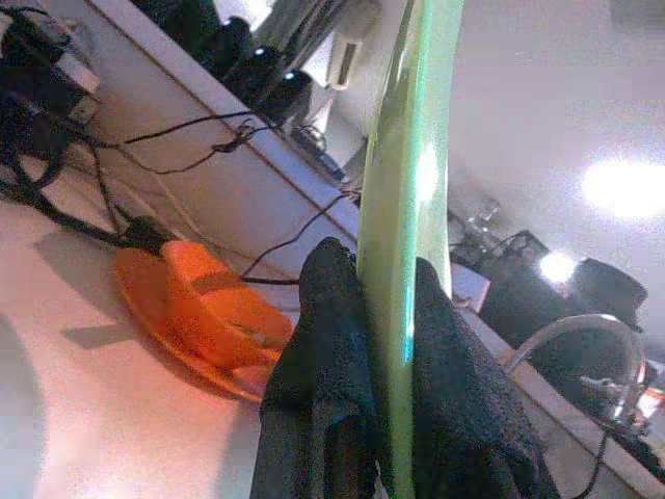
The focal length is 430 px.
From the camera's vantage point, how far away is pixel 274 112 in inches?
23.63

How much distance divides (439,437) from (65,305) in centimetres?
33.1

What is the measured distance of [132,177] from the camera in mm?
565

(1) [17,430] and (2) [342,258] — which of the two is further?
(1) [17,430]

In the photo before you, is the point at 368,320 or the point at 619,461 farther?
the point at 619,461

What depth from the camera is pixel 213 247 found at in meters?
0.578

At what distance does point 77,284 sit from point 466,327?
1.186ft

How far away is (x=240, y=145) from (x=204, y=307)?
30.7cm

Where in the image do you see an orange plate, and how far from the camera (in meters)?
(144, 287), 0.396 meters

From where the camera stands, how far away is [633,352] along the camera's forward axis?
17.77 inches

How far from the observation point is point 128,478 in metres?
0.223

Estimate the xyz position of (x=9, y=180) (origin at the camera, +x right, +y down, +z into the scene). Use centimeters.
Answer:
(-30.3, -7.2, 38.9)

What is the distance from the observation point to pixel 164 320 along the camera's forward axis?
1.233 feet

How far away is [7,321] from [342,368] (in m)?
0.276

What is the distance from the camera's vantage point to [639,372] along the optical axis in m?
0.438

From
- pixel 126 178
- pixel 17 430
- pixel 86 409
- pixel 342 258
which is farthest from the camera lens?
pixel 126 178

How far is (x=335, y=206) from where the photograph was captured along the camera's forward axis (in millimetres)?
588

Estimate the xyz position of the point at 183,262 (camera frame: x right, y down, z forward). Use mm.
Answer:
(-156, 6, 432)
